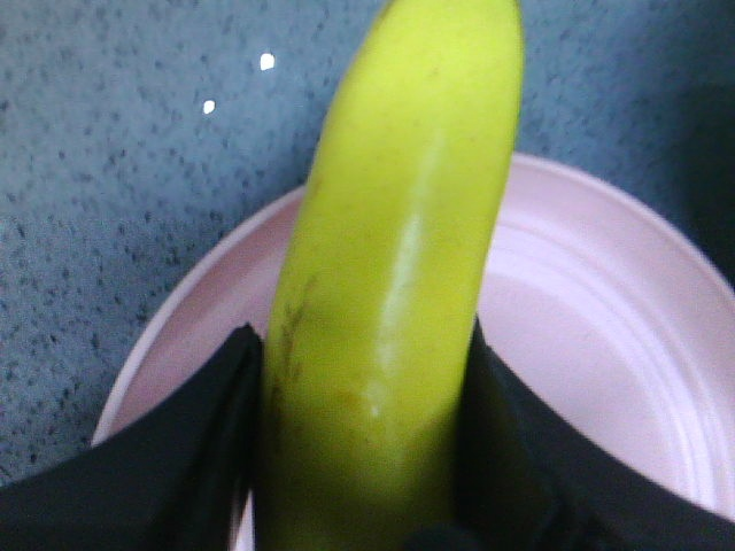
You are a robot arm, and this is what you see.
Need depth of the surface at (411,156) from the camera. 9.6 cm
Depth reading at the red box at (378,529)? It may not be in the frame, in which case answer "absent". absent
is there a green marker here No
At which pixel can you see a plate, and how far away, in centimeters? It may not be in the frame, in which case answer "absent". (597,333), 18.3 cm
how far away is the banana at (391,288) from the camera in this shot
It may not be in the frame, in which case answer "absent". 9.4 cm
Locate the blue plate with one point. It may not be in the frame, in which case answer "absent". absent
